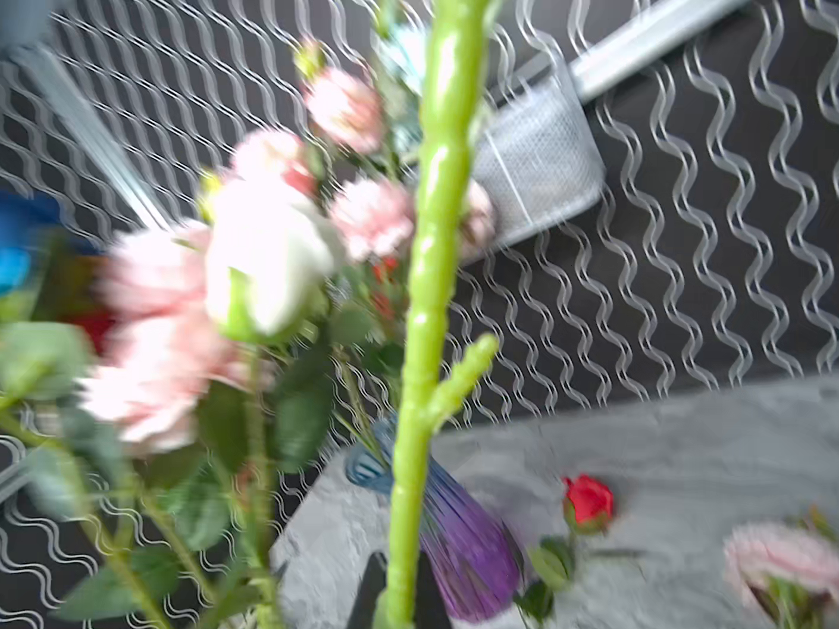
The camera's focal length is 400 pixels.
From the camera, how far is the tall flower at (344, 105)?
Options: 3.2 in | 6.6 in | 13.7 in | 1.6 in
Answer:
13.7 in
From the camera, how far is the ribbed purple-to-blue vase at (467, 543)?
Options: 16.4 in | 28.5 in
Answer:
16.4 in
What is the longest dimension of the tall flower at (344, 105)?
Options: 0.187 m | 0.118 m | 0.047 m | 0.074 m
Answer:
0.074 m
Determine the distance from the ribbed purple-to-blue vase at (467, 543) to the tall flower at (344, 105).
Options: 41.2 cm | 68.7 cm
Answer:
41.2 cm
